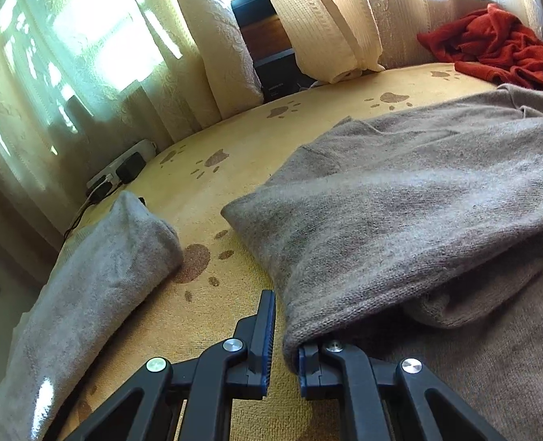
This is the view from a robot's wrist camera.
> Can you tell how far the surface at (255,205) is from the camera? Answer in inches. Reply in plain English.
It's roughly 7 inches from the lens.
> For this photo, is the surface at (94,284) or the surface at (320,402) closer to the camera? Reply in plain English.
That would be the surface at (320,402).
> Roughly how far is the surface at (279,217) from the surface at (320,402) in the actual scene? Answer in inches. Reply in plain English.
approx 4 inches
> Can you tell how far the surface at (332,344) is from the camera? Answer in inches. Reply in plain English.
It's about 3 inches away.
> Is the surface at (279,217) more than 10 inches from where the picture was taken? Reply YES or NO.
NO.
